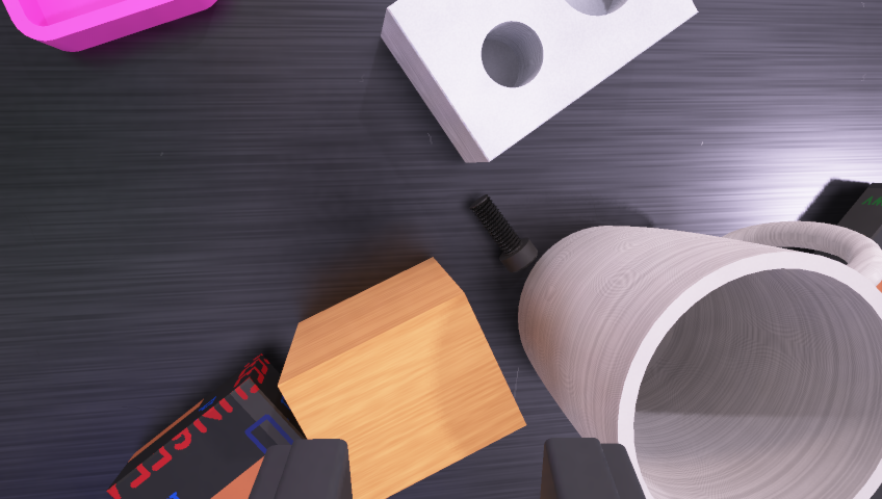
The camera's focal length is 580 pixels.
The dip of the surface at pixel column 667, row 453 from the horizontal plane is 88 deg.
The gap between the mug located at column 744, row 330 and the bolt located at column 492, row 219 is 0.5 cm.
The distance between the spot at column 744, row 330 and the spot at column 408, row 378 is 13.9 cm.
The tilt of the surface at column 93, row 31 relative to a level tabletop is 89 deg.
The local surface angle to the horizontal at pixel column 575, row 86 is 0 deg.
